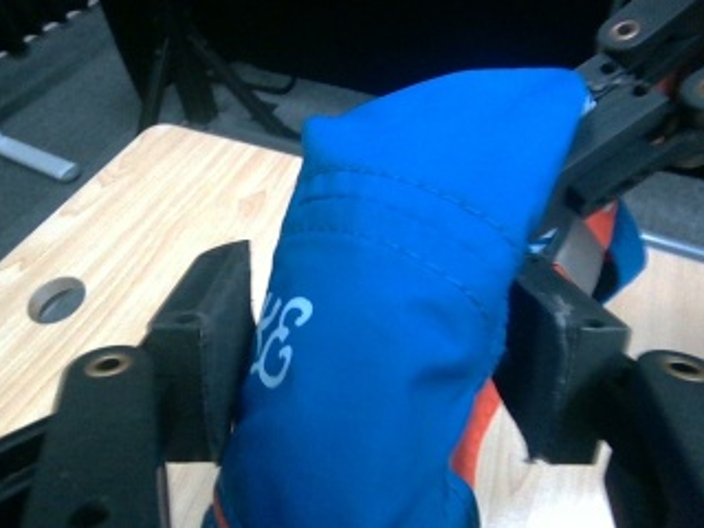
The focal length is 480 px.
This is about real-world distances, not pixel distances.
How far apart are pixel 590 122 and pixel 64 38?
8.162 feet

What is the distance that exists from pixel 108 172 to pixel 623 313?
1.673 feet

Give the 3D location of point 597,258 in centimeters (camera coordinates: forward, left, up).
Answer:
(13.0, -6.4, 0.1)

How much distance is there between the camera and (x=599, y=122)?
0.10 m

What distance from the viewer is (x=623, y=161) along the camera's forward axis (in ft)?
0.34

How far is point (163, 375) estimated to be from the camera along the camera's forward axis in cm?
7.2

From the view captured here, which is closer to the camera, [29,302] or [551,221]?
[551,221]

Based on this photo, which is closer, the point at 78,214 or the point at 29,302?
the point at 29,302

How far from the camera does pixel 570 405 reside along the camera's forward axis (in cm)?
7.3

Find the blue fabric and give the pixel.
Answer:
[394, 331]

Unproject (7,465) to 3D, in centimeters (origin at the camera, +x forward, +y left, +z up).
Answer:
(6.0, 4.6, -2.7)

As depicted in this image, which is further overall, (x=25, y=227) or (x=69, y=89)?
(x=69, y=89)

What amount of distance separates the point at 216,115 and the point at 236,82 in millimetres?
202

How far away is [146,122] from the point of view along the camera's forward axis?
4.486 feet

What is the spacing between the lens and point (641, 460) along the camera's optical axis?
0.06 m

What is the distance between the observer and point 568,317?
0.233 ft

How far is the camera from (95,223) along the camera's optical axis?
0.45 m

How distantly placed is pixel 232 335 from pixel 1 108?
6.852ft
